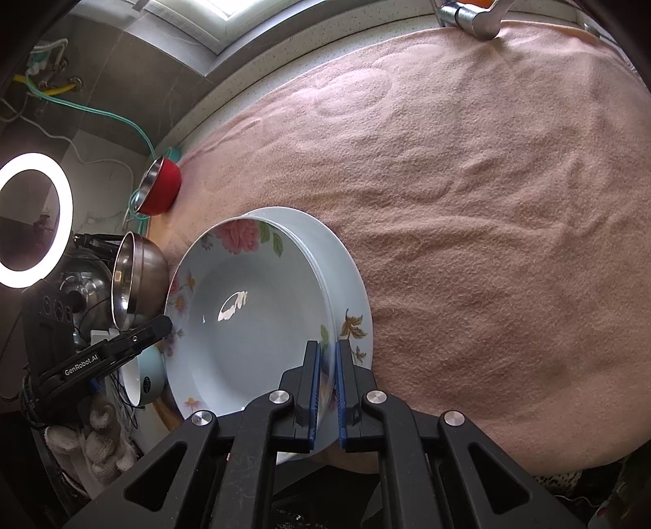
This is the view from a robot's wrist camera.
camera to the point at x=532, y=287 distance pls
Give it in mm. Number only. 110
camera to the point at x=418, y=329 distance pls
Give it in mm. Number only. 143
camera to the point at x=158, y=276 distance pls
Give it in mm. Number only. 285
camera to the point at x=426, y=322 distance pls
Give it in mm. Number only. 141
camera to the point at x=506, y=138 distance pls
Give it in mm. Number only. 123
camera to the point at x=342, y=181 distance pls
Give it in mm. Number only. 184
